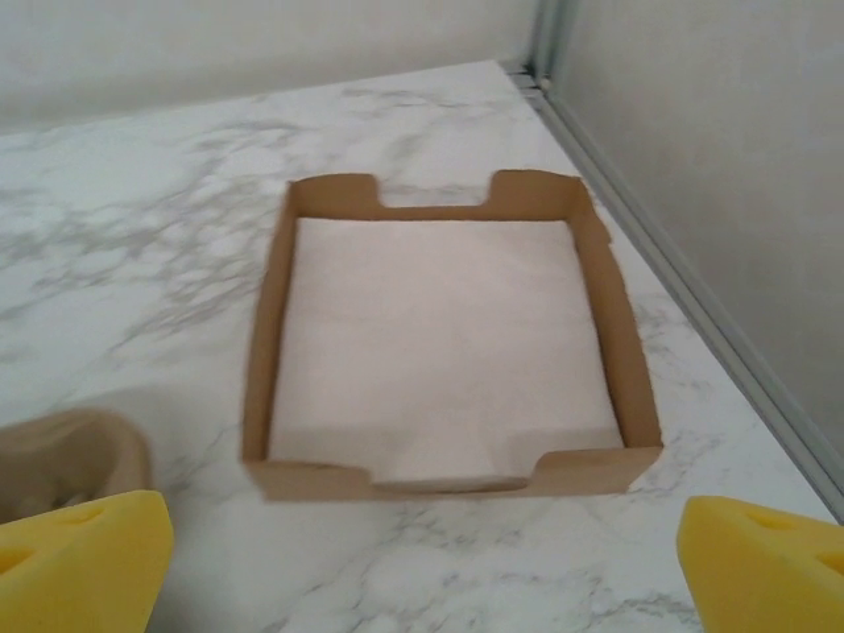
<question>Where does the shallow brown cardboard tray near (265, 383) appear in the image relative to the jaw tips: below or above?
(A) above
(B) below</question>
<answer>A</answer>
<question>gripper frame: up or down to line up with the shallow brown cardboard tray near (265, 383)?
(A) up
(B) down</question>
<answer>B</answer>
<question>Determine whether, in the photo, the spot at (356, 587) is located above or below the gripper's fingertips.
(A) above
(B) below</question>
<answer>B</answer>
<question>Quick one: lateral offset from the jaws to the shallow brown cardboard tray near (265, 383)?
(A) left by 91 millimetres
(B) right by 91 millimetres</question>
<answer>A</answer>
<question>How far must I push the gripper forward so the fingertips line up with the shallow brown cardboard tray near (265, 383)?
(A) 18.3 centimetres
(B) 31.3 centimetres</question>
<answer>A</answer>
